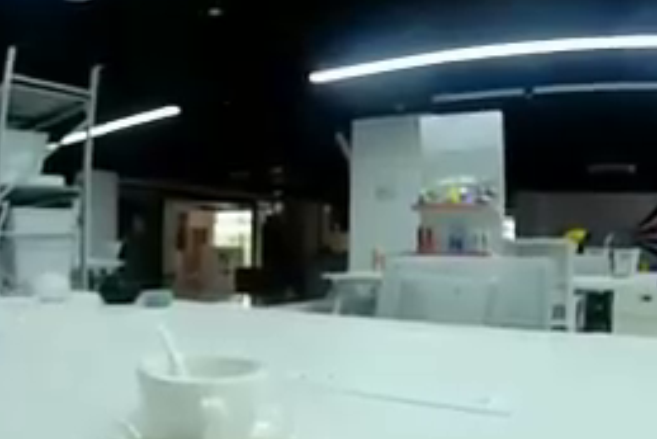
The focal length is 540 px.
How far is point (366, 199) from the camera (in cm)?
533.7
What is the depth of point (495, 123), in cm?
428.0
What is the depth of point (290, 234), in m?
5.326
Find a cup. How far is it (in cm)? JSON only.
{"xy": [204, 409], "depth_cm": 35.8}
